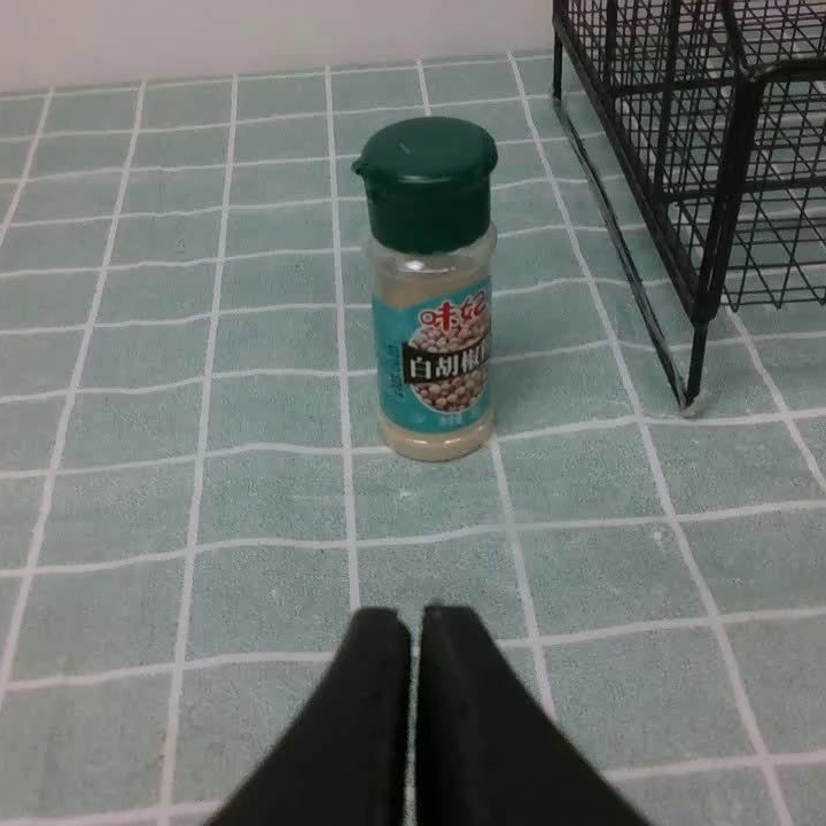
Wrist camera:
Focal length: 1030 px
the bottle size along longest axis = 0.104 m
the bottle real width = 0.034 m
